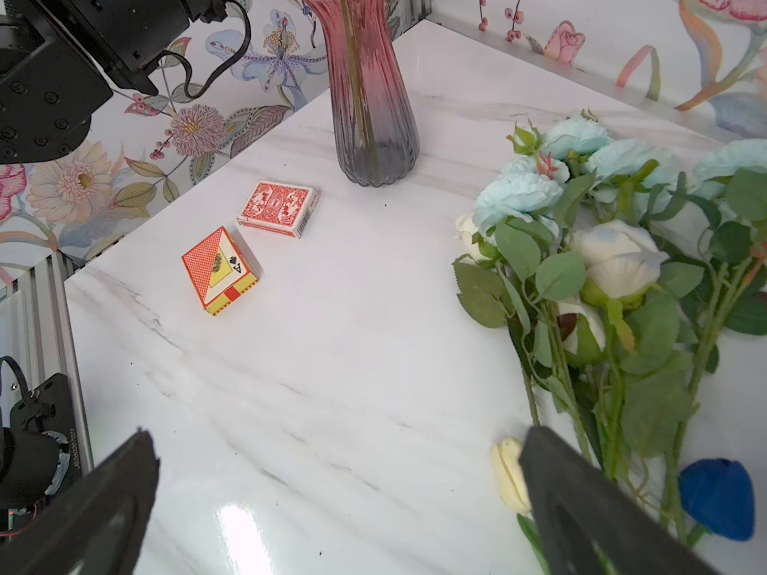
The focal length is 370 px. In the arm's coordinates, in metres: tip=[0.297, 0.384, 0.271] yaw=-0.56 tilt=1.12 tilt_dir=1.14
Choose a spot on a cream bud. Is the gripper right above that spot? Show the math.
Cream bud: pixel (507, 475)
Going straight down, the gripper lands at: (420, 515)
Error right in the image ~ 0.067 m
Error up in the image ~ 0.021 m
Image right, in the arm's axes = (cos(yaw), sin(yaw)) = (cos(-0.56), sin(-0.56)) = (0.847, -0.531)
Image up, in the arm's axes = (-sin(yaw), cos(yaw)) = (0.531, 0.847)
Move = error right * image right + error up * image up = 0.067 * (0.847, -0.531) + 0.021 * (0.531, 0.847) = (0.068, -0.018) m
Target = tip + move = (0.297, 0.384) + (0.068, -0.018) = (0.365, 0.366) m
Distance to move = sqrt(0.068**2 + (-0.018)**2) = 0.070 m
Lined up (within 0.02 m)? 0.070 >= 0.02, so no
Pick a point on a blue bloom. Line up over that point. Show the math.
Blue bloom: pixel (718, 498)
Going straight down, the gripper lands at: (420, 515)
Error right in the image ~ 0.184 m
Error up in the image ~ 0.006 m
Image right, in the arm's axes = (cos(yaw), sin(yaw)) = (cos(-0.56), sin(-0.56)) = (0.847, -0.531)
Image up, in the arm's axes = (-sin(yaw), cos(yaw)) = (0.531, 0.847)
Move = error right * image right + error up * image up = 0.184 * (0.847, -0.531) + 0.006 * (0.531, 0.847) = (0.159, -0.093) m
Target = tip + move = (0.297, 0.384) + (0.159, -0.093) = (0.456, 0.291) m
Distance to move = sqrt(0.159**2 + (-0.093)**2) = 0.184 m
Lined up already (within 0.02 m)? 0.184 >= 0.02, so no
